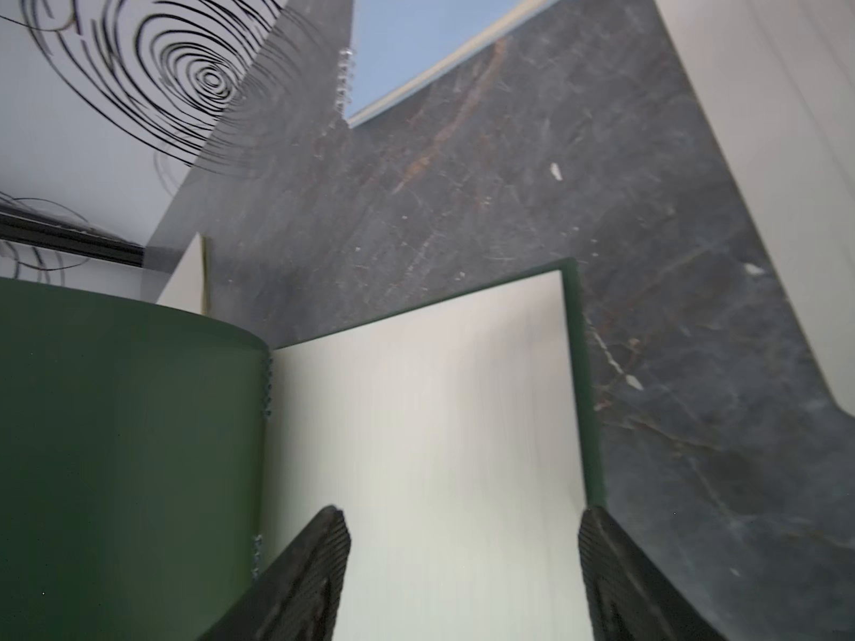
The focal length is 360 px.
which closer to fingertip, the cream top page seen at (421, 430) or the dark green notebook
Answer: The cream top page
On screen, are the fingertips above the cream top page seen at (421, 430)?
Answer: No
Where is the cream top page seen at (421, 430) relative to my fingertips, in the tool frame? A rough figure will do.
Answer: Left by 2 centimetres, down by 4 centimetres and forward by 8 centimetres
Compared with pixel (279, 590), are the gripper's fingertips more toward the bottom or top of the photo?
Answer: Top
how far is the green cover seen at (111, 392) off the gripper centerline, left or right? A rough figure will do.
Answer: Left by 18 centimetres
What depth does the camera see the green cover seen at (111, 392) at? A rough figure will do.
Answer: 18 centimetres
